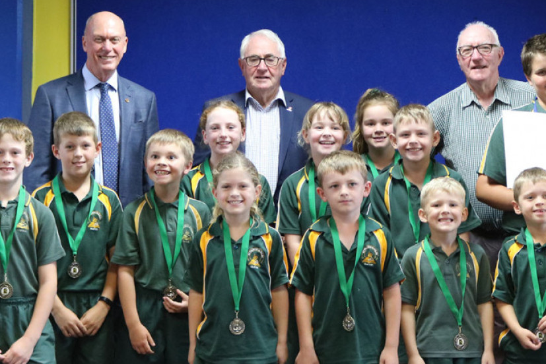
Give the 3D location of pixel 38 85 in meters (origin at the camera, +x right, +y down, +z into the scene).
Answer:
(-1.65, -0.68, 5.07)

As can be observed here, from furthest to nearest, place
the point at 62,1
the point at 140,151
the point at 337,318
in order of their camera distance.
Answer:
the point at 62,1 → the point at 140,151 → the point at 337,318

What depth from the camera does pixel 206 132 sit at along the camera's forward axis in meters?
4.11

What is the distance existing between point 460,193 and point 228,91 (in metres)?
2.38

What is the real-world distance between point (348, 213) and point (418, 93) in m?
2.30

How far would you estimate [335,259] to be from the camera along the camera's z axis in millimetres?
3387

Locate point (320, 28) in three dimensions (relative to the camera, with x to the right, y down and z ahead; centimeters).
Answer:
(36, -116, 539)

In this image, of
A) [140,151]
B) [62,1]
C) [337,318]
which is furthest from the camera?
[62,1]

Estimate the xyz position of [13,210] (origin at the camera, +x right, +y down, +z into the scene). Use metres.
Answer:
(-1.25, 0.14, 3.48)

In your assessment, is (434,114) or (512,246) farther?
(434,114)

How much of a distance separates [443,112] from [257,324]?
184 centimetres

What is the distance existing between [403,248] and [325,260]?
1.78 feet

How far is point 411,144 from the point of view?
375cm

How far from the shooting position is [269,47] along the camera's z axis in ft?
14.6

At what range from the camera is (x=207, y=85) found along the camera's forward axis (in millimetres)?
5380

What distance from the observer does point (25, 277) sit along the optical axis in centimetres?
343

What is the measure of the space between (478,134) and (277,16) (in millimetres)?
1927

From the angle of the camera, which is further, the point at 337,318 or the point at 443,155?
the point at 443,155

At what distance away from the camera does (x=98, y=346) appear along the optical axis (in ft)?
12.3

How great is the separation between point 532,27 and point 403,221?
249cm

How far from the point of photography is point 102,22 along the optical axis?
440 cm

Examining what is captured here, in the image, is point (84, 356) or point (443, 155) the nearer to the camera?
point (84, 356)

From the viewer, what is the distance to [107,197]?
3.86 meters
